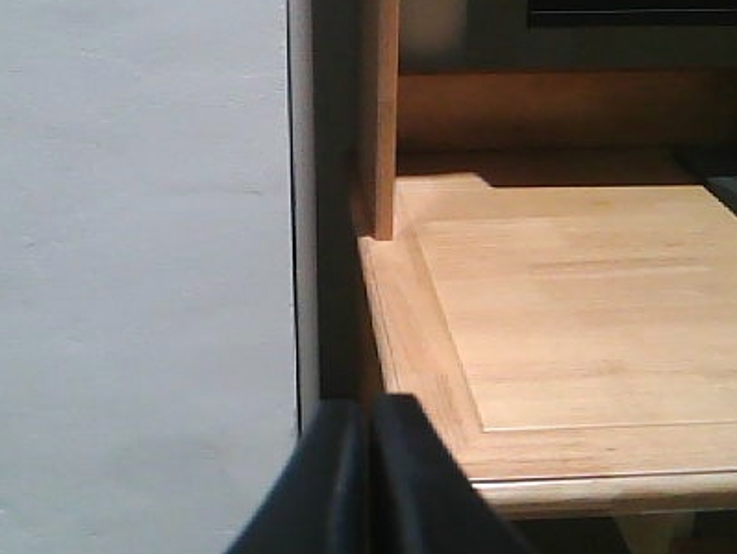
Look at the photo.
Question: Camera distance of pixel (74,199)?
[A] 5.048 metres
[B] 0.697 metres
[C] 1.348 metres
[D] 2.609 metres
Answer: B

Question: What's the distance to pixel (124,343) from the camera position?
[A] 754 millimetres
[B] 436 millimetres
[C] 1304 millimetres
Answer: A

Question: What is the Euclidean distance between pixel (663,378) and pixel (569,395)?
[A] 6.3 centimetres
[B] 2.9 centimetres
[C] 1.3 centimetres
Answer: A

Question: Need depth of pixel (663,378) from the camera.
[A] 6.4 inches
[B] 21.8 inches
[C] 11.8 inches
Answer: B

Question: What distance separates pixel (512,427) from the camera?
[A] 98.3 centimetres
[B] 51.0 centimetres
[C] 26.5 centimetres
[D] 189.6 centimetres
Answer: B

